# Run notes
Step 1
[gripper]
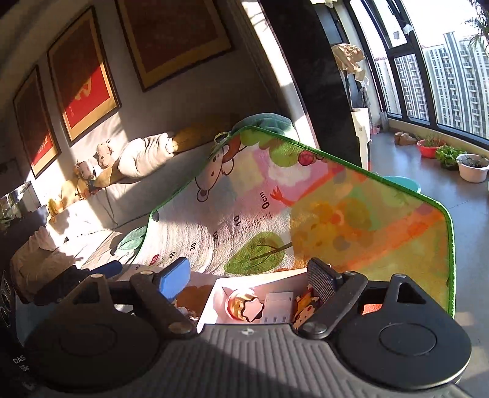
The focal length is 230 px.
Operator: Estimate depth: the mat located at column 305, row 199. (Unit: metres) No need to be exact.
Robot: 0.5 m.
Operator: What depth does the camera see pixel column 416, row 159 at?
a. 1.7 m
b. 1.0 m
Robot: a
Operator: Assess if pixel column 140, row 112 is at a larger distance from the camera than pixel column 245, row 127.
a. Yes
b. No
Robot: a
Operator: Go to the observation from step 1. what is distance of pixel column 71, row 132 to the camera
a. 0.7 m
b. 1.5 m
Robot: b
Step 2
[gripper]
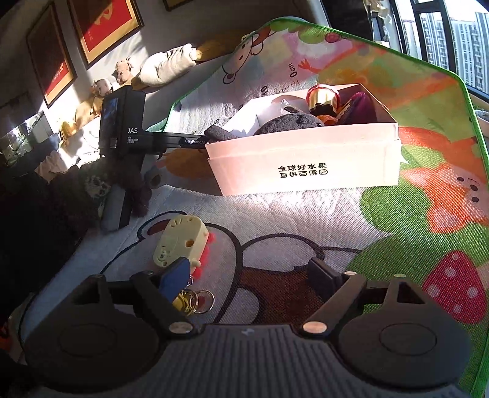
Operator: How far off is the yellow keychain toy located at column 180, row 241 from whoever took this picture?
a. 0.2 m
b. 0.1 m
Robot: a
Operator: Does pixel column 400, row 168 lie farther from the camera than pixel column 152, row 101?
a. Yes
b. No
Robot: b
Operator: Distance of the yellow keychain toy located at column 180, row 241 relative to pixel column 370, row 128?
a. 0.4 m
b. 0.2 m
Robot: b
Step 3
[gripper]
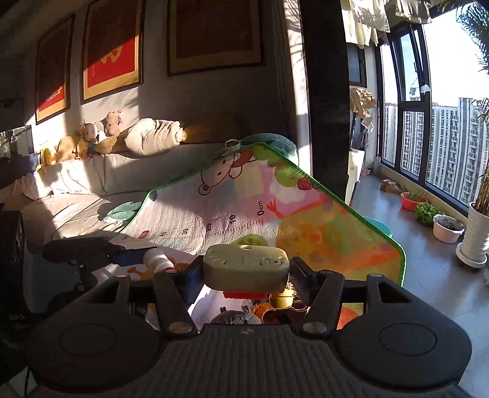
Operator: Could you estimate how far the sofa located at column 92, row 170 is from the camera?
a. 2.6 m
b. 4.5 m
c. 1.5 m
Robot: c
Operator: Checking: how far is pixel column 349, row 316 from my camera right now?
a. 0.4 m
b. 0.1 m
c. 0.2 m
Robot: a
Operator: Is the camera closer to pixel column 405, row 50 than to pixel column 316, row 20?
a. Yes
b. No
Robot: b
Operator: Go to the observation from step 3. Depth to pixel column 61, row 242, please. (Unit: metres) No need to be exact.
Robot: 0.2 m.
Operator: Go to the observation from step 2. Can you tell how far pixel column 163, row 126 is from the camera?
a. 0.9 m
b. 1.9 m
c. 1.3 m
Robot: a
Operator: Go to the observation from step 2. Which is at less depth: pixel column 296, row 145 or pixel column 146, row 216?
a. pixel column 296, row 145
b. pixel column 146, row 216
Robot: a
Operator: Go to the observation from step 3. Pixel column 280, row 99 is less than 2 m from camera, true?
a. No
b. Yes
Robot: b
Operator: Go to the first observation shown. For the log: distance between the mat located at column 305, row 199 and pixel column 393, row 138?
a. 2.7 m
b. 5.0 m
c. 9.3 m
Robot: a
